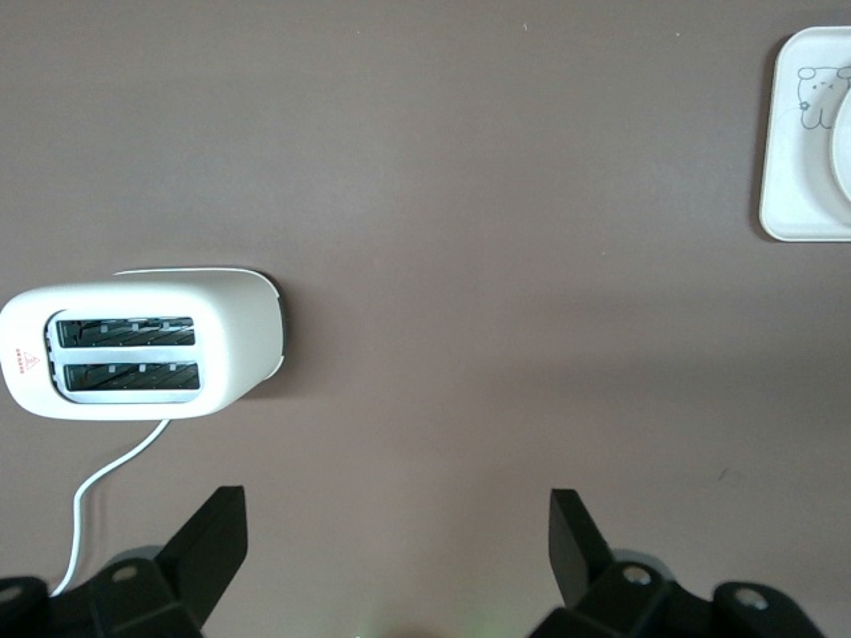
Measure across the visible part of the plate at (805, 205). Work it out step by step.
True size ≈ 22.2 cm
Opposite edges: (805, 29), (805, 241)
Size in pixels = 241 − 29 = 212 px
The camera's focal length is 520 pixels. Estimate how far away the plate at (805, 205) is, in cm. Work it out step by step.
Distance = focal length × true size / size in pixels = 520 × 22.2 / 212 = 54.5 cm
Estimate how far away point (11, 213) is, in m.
0.606
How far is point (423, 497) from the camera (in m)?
0.651
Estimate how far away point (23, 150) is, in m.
0.593
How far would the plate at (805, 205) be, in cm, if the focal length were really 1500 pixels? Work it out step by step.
Distance = focal length × true size / size in pixels = 1500 × 22.2 / 212 = 157.1 cm
